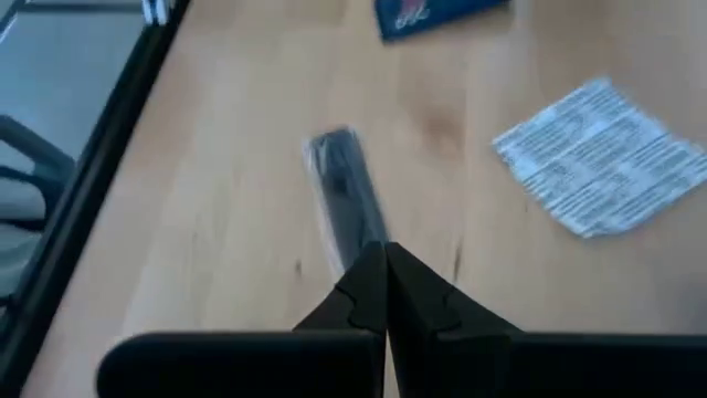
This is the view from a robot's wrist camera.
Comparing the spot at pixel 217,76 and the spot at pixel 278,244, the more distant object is the spot at pixel 217,76.
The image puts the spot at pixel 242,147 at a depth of 236 millimeters.
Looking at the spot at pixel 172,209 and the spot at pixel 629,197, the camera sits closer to the spot at pixel 629,197.
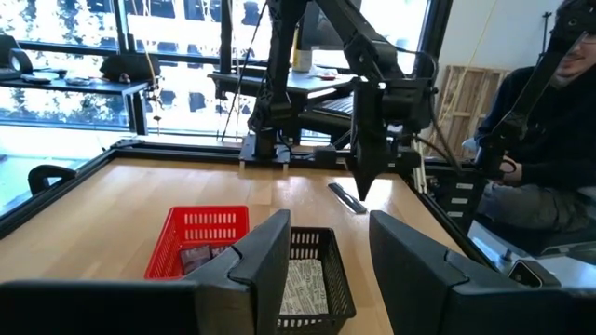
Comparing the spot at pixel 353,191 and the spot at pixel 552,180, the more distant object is the spot at pixel 552,180.
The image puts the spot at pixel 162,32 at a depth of 2676 millimeters.
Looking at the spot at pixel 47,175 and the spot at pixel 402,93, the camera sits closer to the spot at pixel 402,93.
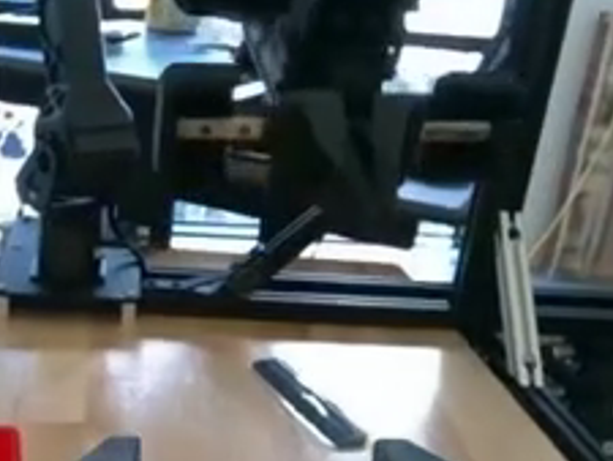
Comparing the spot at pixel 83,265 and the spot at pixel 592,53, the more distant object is the spot at pixel 592,53.
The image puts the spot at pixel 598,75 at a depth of 3658 millimeters.
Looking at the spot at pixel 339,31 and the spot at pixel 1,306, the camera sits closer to the spot at pixel 339,31.
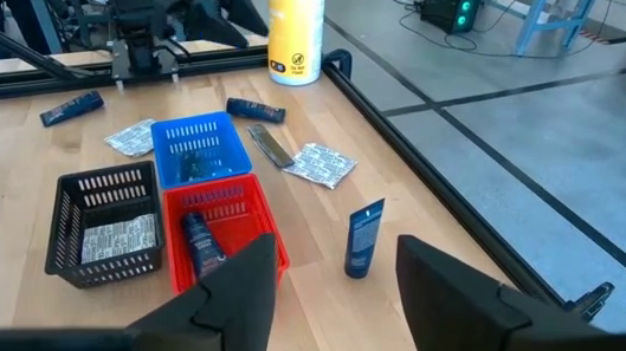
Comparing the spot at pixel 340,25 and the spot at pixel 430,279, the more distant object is the spot at pixel 340,25.
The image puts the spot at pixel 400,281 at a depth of 103 millimeters.
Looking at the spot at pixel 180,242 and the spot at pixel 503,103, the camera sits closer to the spot at pixel 180,242.
